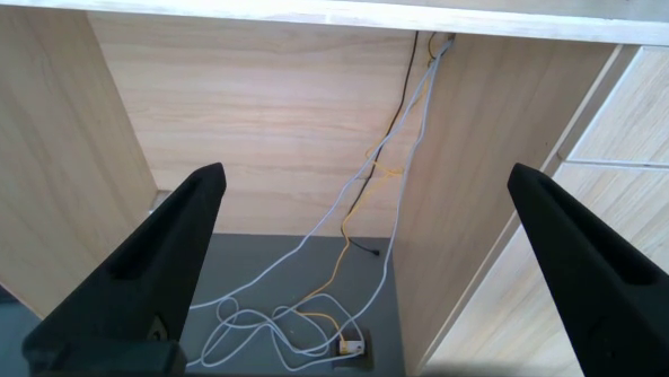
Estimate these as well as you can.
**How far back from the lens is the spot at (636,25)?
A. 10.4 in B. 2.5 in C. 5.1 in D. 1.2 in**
A

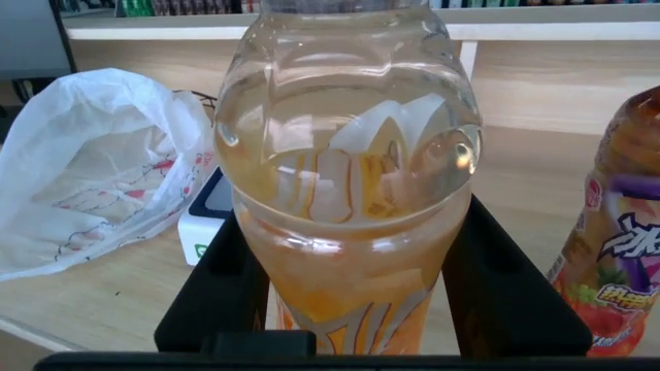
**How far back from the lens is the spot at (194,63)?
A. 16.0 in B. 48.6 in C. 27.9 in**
C

